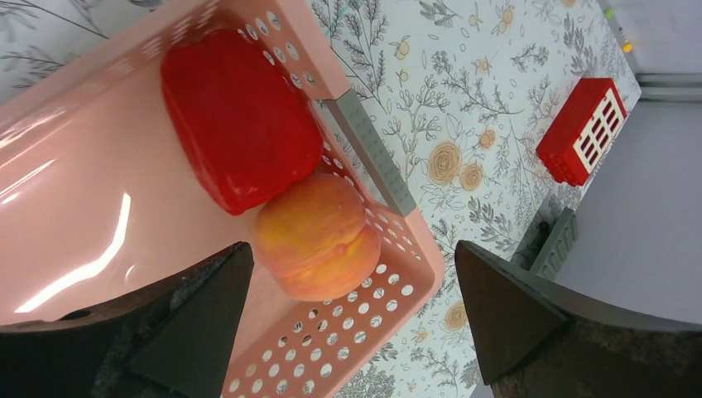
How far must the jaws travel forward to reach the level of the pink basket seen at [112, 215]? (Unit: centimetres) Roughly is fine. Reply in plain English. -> Projected onto the approach axis, the distance from the fingertips to the pink basket seen at [112, 215] comes to 4 centimeters.
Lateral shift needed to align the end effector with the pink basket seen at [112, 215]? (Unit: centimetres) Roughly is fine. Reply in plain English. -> Centering the tool tip on the pink basket seen at [112, 215] calls for a sideways translation of 14 centimeters to the left.
